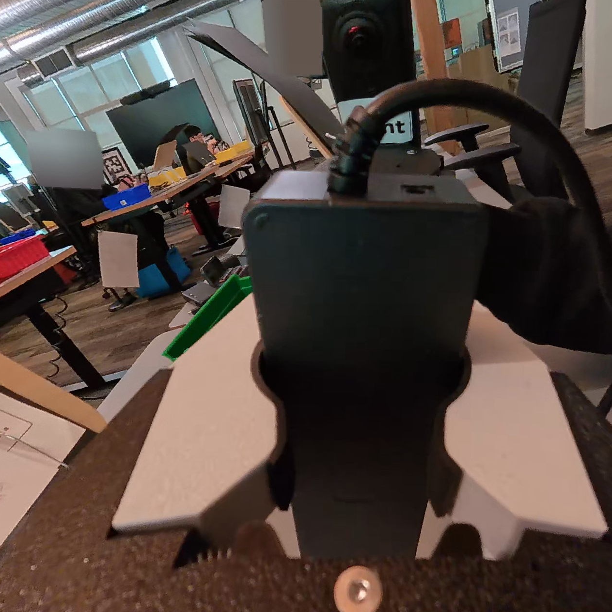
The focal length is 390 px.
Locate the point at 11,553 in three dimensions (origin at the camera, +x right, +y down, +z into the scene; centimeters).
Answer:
(-4.2, 3.7, 6.3)

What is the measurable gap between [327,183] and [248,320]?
0.05 m

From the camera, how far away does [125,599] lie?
5.5cm

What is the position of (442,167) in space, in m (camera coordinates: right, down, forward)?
(0.076, -0.074, 0.206)

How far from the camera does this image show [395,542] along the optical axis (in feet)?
0.40

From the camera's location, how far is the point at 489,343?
95mm

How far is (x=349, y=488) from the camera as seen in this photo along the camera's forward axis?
0.11m

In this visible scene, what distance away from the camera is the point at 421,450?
0.329 ft

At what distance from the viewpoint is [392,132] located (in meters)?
0.23

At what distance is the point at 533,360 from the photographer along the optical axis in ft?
0.29

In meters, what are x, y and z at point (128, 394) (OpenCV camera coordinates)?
(-0.271, 0.143, 0.664)

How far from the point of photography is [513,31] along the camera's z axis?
149.8cm

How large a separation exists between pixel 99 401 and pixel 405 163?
8.263 ft

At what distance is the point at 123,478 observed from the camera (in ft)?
0.24

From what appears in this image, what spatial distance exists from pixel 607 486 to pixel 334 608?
50mm

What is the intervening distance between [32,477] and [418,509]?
32.0cm

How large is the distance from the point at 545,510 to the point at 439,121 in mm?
4062
